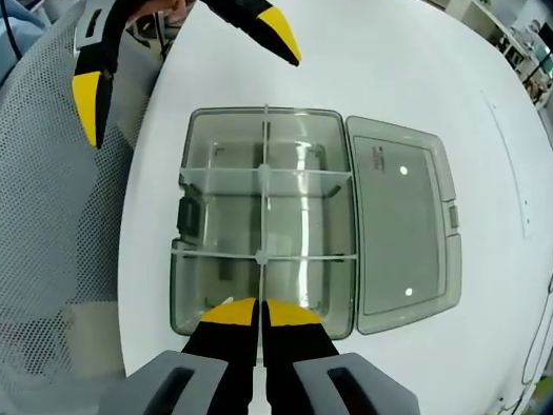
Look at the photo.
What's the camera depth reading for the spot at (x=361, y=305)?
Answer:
13.2 cm
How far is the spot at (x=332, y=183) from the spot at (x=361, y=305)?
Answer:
8.8 cm
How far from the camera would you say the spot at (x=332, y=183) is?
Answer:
15.5 cm
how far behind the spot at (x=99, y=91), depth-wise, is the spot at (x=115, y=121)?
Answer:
10.9 cm
